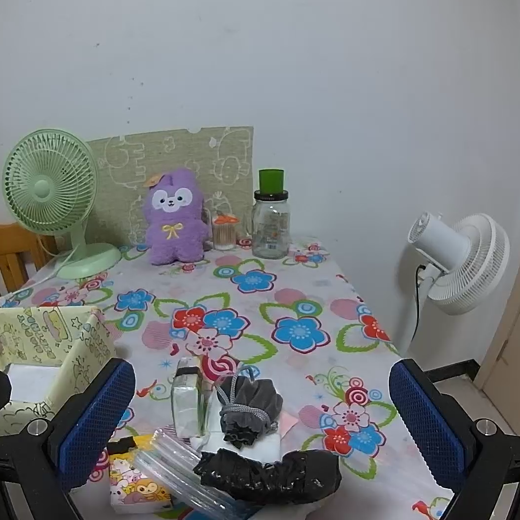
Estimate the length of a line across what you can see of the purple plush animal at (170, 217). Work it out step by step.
True span ≈ 12.1 cm
Edge pixels: (148, 222), (202, 212)
Apparent span = √((202 - 148)² + (222 - 212)²) = 55 px
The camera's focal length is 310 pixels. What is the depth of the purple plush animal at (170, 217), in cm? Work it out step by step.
Depth = focal length · true span / apparent span = 310 · 12.1 / 55 = 68.2 cm
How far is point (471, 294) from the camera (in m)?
0.602
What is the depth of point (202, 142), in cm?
67.4
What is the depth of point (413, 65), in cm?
61.4
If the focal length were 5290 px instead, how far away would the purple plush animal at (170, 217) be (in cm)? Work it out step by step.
Depth = focal length · true span / apparent span = 5290 · 12.1 / 55 = 1163.8 cm
